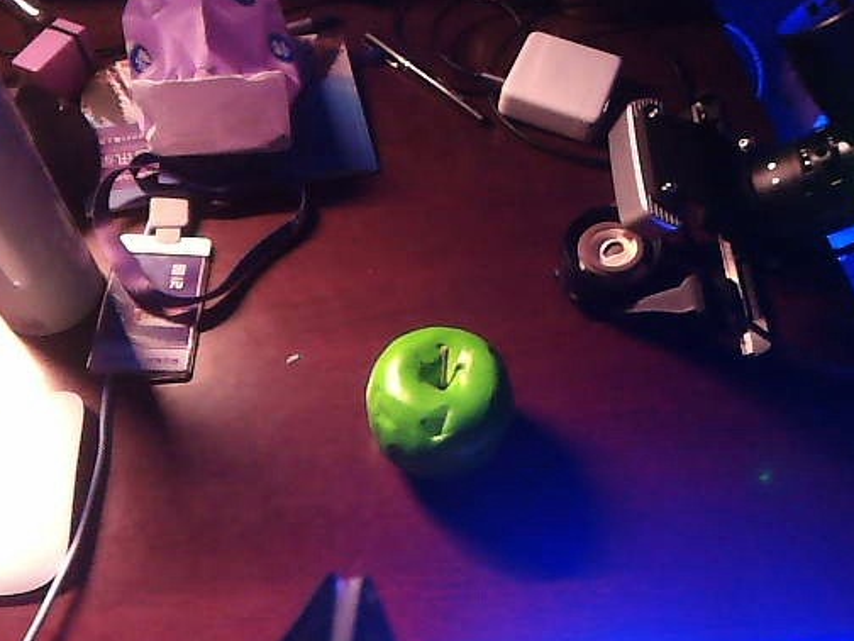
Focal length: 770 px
Checking alignment with the cap at (610, 253): does the arm go left or right? right
Is the gripper going to be short of the cap at (610, 253) even after moving 300 millimetres in the direction it points? True or false? true
